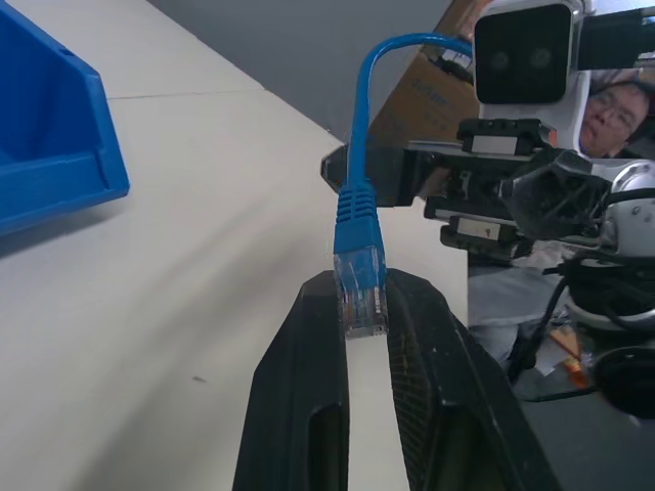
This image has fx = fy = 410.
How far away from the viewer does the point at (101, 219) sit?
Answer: 24.2 centimetres.
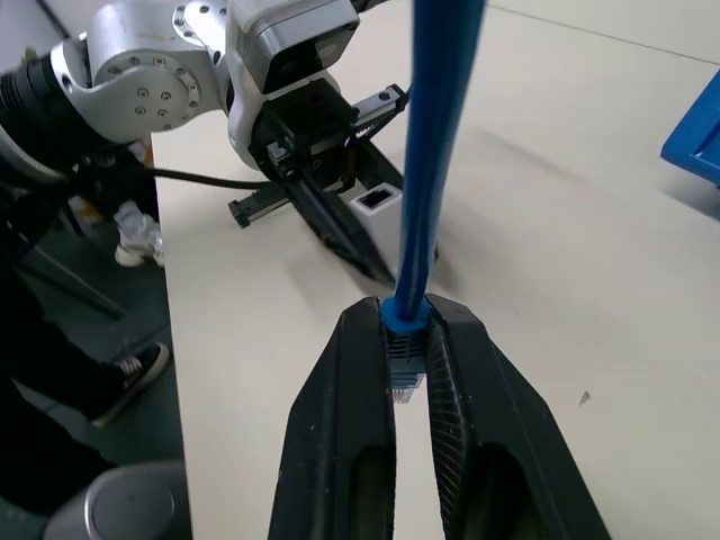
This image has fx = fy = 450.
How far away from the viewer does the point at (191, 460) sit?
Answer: 20.8 centimetres.
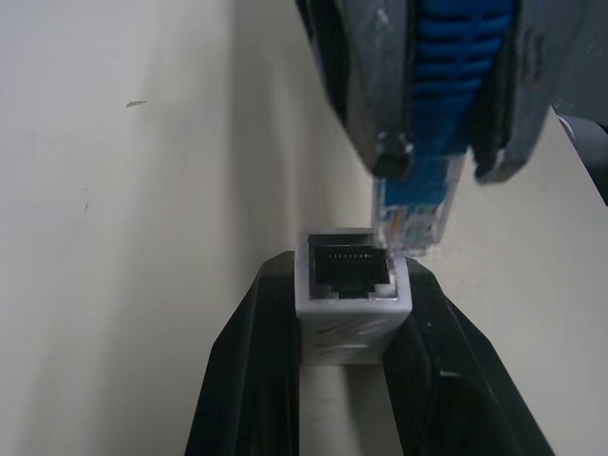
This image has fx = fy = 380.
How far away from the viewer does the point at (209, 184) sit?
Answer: 11.6 centimetres.
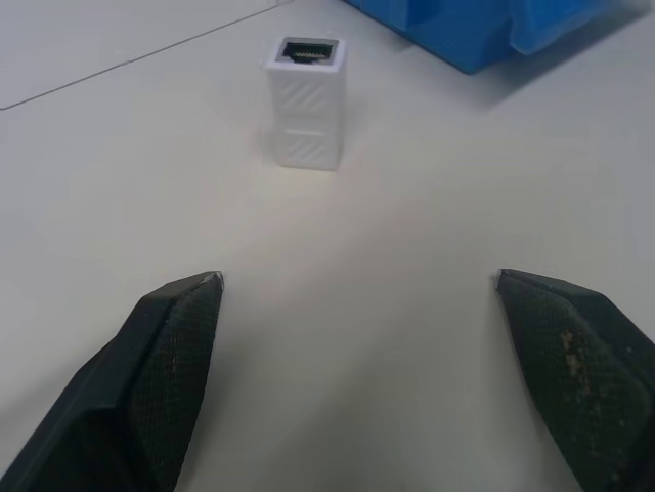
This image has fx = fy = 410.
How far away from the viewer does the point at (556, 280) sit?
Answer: 8.7 centimetres.
